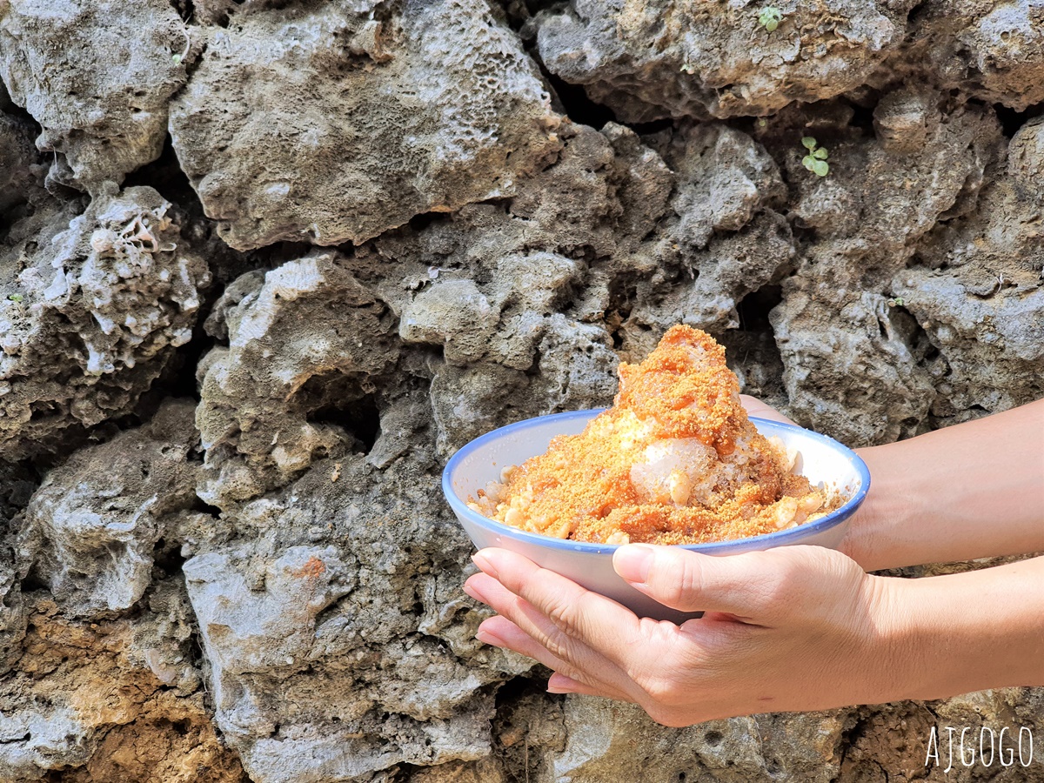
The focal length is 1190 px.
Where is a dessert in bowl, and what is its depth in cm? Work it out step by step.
Location: (652, 474)
Endpoints: (443, 490), (859, 461)
Apparent size = sqrt((859 - 443)**2 + (490 - 461)**2) = 417 px
Actual size ~ 16.1 cm
Depth = focal length * actual size / apparent size = 1190 * 16.1 / 417 = 45.9 cm
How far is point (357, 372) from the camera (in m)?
0.622
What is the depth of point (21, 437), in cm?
61.6
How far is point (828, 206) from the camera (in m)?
0.597
